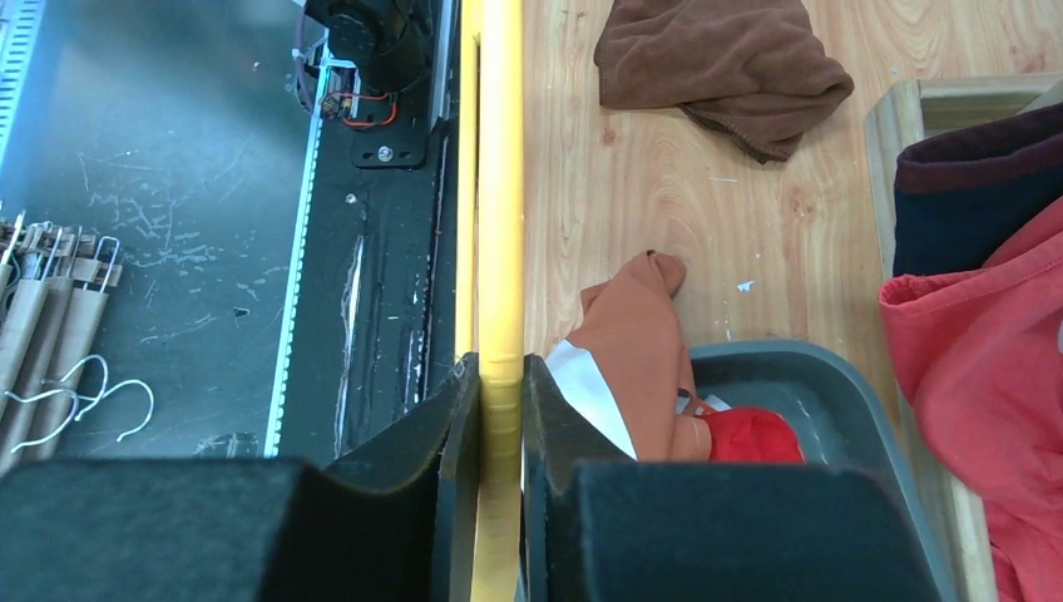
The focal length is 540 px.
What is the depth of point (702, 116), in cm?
45.0
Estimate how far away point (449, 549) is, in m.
0.075
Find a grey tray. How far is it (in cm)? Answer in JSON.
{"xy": [784, 376], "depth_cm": 39.3}
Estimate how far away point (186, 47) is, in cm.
55.5
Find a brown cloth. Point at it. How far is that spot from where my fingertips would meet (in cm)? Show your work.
Where the fingertips would meet: pixel (504, 368), depth ≈ 14.9 cm
Brown cloth: pixel (725, 59), depth ≈ 42.6 cm
Forward = object depth - fingertip depth = 42.6 - 14.9 = 27.7 cm
Right of the fingertips ≈ 16.4 cm
Down from the fingertips ≈ -20.9 cm
Straight-line distance = √(forward² + right² + down²) = √(27.7² + 16.4² + (-20.9)²) = 38.4 cm
